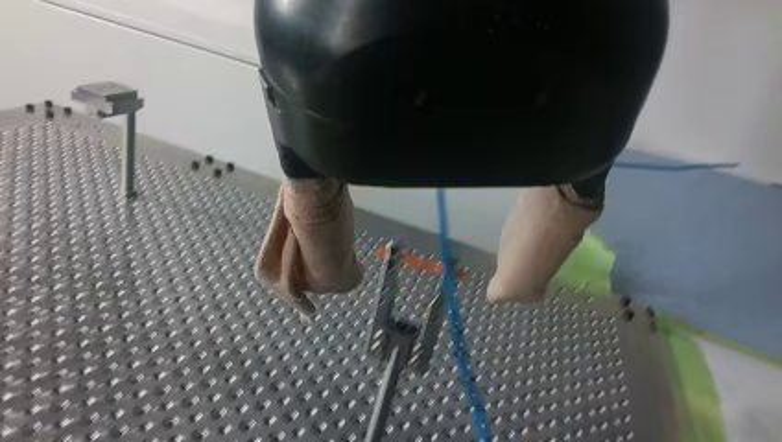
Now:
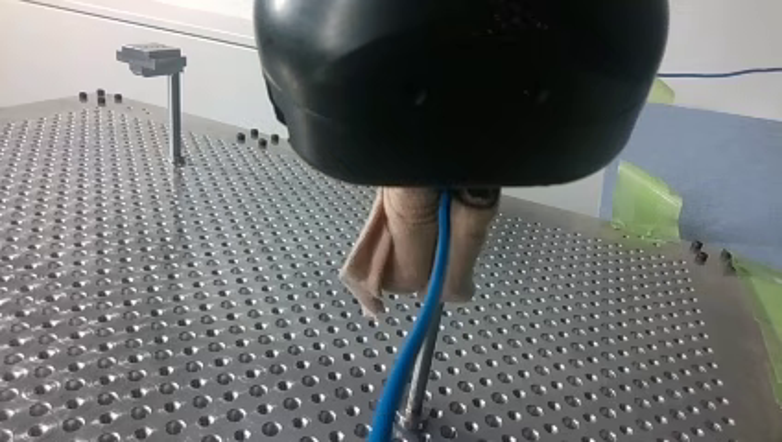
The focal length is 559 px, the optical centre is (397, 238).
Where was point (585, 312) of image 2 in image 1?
[519, 377]
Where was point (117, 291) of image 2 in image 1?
[68, 359]
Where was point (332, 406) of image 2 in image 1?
out of view
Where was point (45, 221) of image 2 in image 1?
out of view
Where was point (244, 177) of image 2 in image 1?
[198, 216]
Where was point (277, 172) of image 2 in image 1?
[233, 208]
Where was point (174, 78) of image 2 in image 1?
[130, 116]
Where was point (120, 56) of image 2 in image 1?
[77, 95]
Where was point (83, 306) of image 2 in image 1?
[35, 376]
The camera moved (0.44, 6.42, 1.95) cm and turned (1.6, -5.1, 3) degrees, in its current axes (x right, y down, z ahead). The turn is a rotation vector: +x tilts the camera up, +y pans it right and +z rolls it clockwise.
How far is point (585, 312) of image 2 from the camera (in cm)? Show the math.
In image 1: (519, 377)
Lens distortion: small
Corrected for the turn = (519, 377) rotated by (-1.6, 5.1, -3) degrees = (581, 389)
Parallax in y = 389 - 312 = 77 px
Pixels from centre = 389 - 238 = 151 px
Depth = (focal length × move down - pixels from centre × move ahead) / parallax = (559 × 6.42 - 151 × 1.95) / 77 = (3588.78 - 294.45) / 77 = 3294.33 / 77 = 42.8 cm
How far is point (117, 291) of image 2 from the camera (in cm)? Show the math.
In image 1: (68, 359)
Lens distortion: small
Corrected for the turn = (68, 359) rotated by (-1.6, 5.1, -3) degrees = (137, 385)
Parallax in y = 385 - 291 = 94 px
Pixels from centre = 385 - 238 = 147 px
Depth = (focal length × move down - pixels from centre × move ahead) / parallax = (559 × 6.42 - 147 × 1.95) / 94 = (3588.78 - 286.65) / 94 = 3302.13 / 94 = 35.1 cm
